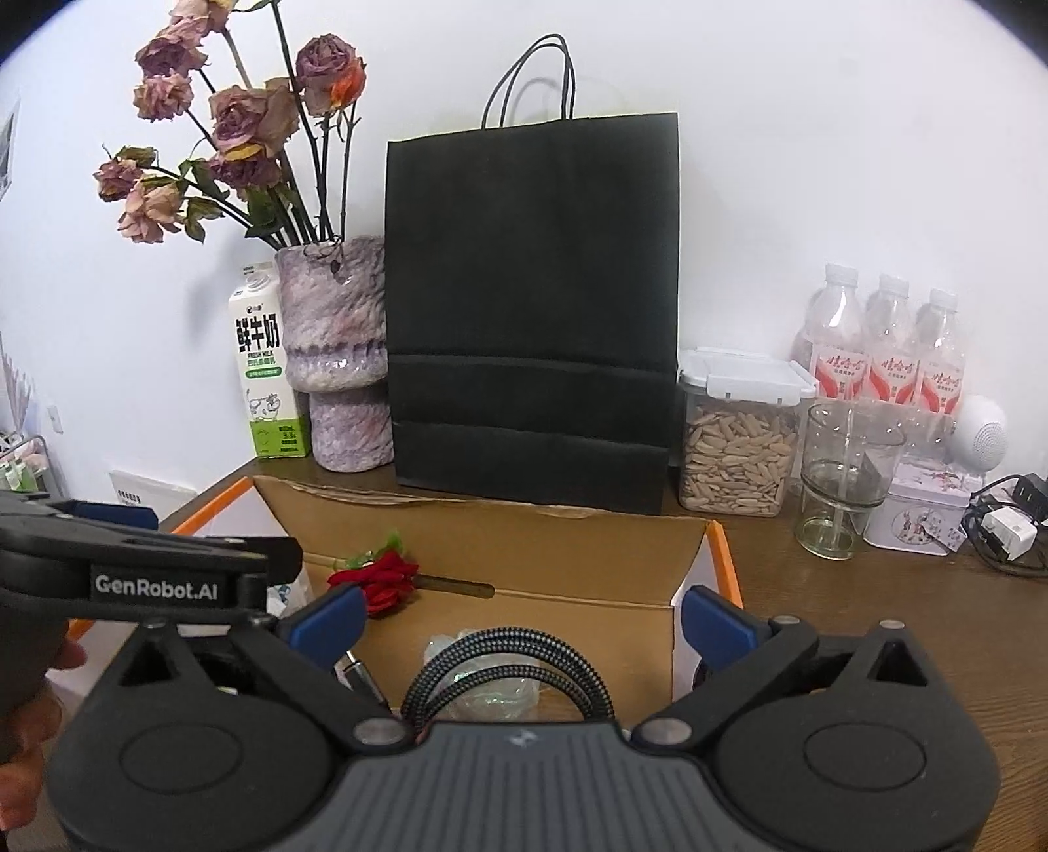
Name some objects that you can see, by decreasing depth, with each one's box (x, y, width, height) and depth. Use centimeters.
milk carton: [229, 262, 81, 196], 51.9 cm
pink textured vase: [276, 237, 112, 156], 40.6 cm
clear plastic bottle: [791, 264, 78, 135], 36.2 cm
black paper bag: [386, 114, 293, 399], 36.1 cm
plastic container of seeds: [679, 349, 138, 168], 35.9 cm
clear plastic bottle: [862, 275, 57, 130], 35.4 cm
clear glass cup: [795, 400, 111, 160], 34.1 cm
cardboard box: [178, 476, 563, 250], 30.1 cm
dried pink rose: [208, 151, 75, 39], 30.1 cm
dried pink rose: [210, 78, 89, 79], 26.9 cm
black braided cable: [405, 664, 195, 70], 18.7 cm
clear plastic bag: [424, 629, 115, 93], 18.7 cm
black braided cable: [402, 627, 212, 93], 18.6 cm

